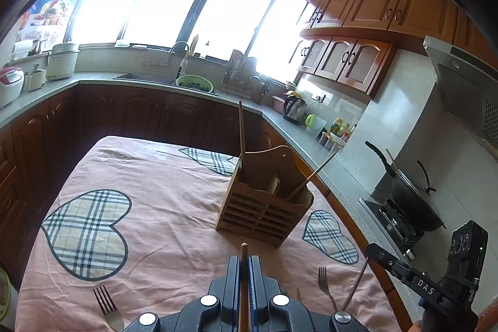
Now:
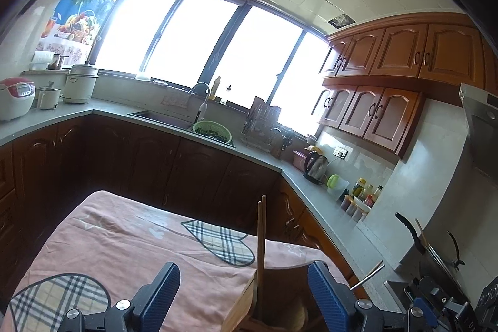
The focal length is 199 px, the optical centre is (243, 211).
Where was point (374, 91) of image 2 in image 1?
[347, 41]
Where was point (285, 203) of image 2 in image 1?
[266, 140]
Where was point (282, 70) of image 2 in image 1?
[258, 24]
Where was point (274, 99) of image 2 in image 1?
[252, 50]
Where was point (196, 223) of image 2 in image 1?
[190, 149]
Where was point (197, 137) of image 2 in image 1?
[180, 89]
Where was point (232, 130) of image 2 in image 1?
[213, 81]
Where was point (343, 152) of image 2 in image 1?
[320, 96]
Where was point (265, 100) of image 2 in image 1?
[243, 52]
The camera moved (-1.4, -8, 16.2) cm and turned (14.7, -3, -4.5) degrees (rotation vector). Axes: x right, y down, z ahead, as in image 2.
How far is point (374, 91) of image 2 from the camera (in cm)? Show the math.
Same point in image 1: (347, 41)
Lens distortion: too large to triangulate
Estimated depth: about 94.0 cm
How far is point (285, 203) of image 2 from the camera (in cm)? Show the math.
Same point in image 1: (266, 140)
Lens distortion: small
Without the rotation = (266, 140) rotated by (-14.7, 3, 4.5) degrees = (278, 196)
Shift in x = 278 - 285 = -7 px, too small to triangulate
Estimated depth: about 120.5 cm
